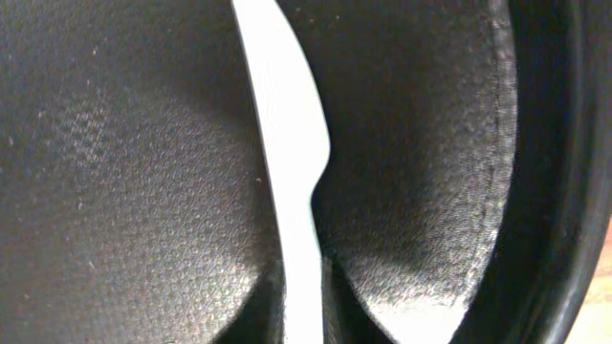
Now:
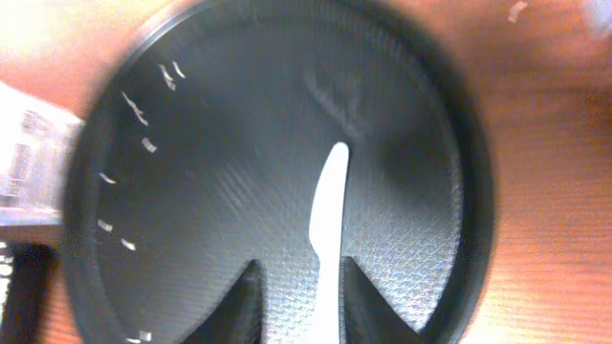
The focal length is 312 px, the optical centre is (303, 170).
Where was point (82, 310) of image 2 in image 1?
out of view
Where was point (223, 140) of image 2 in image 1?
out of view
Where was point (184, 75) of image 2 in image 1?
out of view
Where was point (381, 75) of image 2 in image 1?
out of view
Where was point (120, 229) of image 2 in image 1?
out of view
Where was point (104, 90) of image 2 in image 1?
out of view
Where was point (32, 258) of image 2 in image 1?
out of view
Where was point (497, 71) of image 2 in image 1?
out of view
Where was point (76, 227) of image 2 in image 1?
out of view
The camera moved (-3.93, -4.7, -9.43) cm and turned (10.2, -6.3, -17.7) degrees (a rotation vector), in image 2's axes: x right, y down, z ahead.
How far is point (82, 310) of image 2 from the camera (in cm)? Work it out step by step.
Match in image 1: out of view, so can't triangulate
Estimated depth ~ 26.6 cm
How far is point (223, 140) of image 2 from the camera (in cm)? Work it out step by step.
Match in image 1: out of view, so can't triangulate
Estimated depth ~ 25.9 cm
